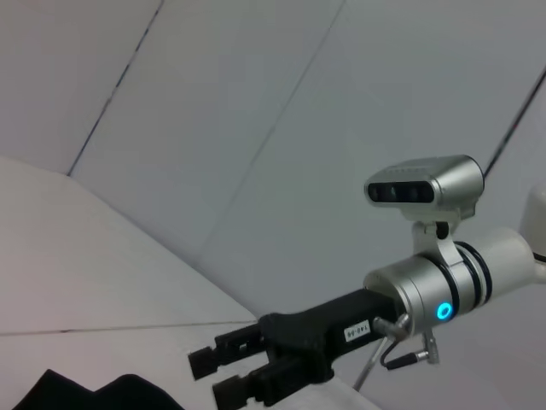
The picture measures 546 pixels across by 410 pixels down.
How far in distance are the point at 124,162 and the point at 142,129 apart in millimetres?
82

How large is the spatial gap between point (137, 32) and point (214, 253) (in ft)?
1.629

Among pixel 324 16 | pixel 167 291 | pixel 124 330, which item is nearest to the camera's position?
pixel 124 330

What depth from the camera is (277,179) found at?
98.4 centimetres

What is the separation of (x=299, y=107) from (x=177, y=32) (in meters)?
0.334

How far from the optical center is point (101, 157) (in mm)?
1145

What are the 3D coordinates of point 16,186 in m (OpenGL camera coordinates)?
(-0.421, 0.036, -0.882)

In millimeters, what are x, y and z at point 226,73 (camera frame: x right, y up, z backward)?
(-82, 272, -1056)

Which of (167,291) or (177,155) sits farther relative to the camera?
(177,155)

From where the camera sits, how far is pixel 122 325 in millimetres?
601

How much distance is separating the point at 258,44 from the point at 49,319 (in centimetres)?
70.1

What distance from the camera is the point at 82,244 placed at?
78.8 centimetres

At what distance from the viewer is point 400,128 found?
0.908 meters

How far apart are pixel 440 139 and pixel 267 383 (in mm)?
654

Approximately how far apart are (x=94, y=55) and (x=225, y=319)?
1.959ft

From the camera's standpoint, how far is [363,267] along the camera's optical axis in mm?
900

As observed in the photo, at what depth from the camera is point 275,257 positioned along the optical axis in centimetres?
96.4

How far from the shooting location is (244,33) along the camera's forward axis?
105.1 centimetres

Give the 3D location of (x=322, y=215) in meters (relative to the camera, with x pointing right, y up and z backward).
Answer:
(0.099, -0.014, -0.942)

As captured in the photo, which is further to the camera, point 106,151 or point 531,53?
point 106,151

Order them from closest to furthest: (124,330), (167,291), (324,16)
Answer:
(124,330) < (167,291) < (324,16)

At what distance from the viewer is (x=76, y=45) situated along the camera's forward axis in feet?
3.298
